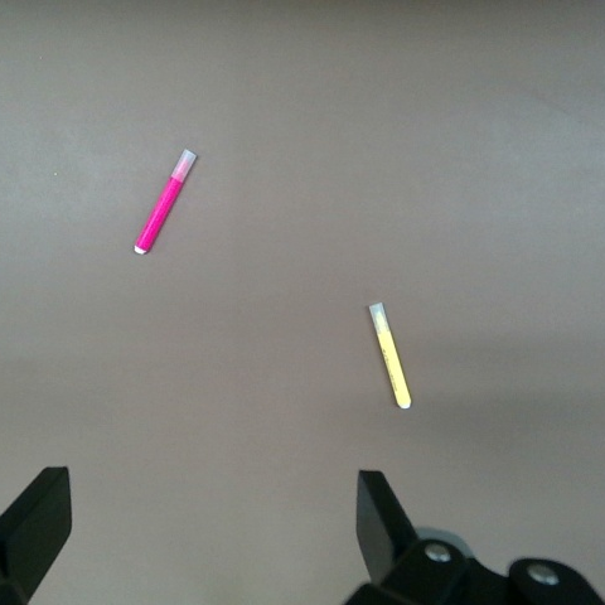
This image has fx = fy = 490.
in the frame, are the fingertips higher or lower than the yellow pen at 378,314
lower

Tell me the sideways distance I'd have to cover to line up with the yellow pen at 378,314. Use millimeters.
165 to the right

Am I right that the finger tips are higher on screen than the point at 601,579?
yes

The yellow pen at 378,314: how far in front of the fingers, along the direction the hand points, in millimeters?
414

